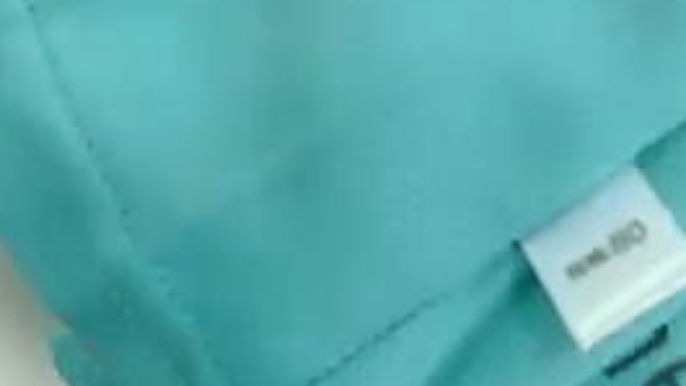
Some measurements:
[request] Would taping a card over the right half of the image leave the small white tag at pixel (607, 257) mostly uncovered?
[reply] no
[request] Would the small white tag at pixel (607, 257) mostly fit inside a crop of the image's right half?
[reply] yes
